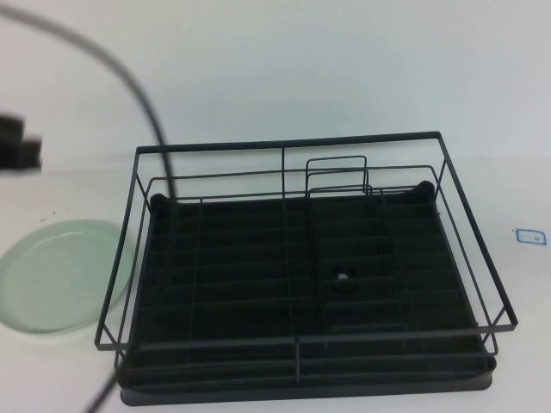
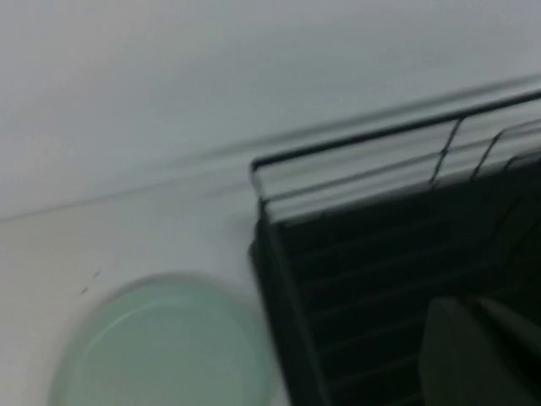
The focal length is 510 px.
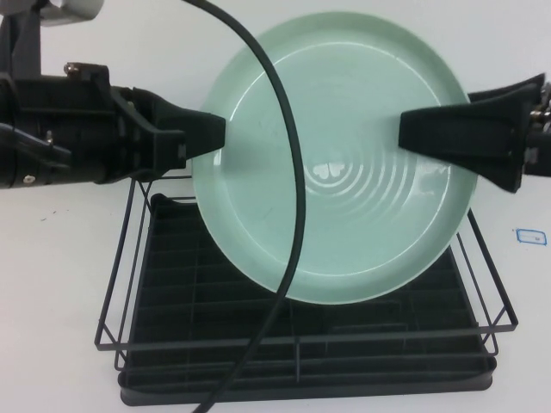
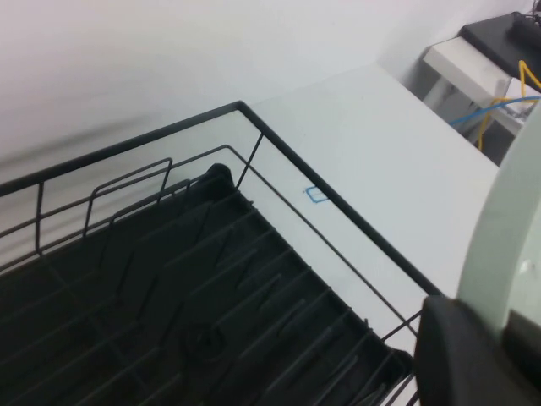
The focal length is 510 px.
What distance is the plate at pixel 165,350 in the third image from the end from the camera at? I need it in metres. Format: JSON {"result_m": 0.477}
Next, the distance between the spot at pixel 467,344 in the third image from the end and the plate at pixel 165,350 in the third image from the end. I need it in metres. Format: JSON {"result_m": 0.422}
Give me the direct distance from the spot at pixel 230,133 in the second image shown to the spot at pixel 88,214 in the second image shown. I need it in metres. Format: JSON {"result_m": 0.178}
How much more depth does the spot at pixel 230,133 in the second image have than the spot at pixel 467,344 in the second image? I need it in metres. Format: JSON {"result_m": 0.458}
